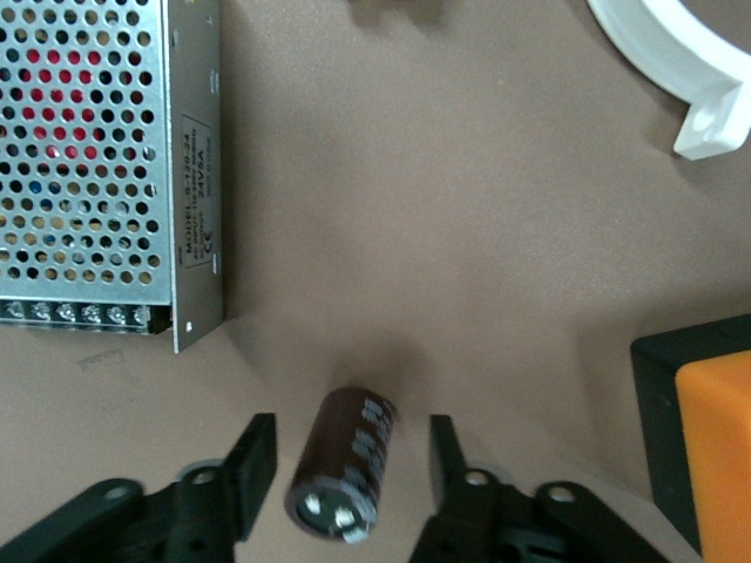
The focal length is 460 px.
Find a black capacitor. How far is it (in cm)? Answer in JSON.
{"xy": [335, 489], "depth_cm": 12.4}
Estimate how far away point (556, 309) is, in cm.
17.1
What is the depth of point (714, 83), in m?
0.139
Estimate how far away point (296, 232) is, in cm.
17.0
